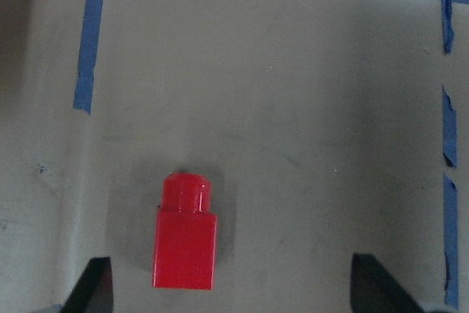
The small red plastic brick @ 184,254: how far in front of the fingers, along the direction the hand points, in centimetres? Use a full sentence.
Along where the gripper points, the separation between its tips and the small red plastic brick @ 184,254 is 3.7cm.
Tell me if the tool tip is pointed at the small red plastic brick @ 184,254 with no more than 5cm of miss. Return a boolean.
true
